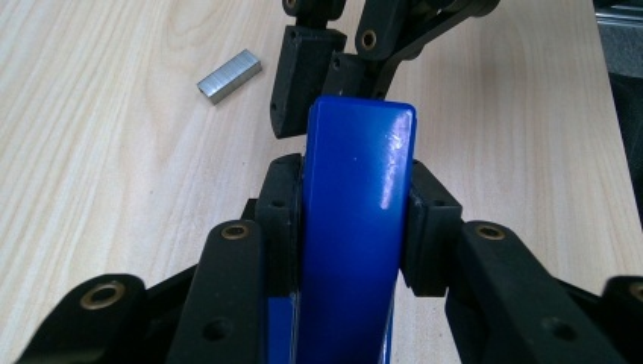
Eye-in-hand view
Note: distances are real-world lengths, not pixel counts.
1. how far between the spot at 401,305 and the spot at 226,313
4.4 in
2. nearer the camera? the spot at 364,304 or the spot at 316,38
the spot at 364,304
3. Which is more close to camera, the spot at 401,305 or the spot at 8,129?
the spot at 401,305
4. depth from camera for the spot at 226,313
2.0 in
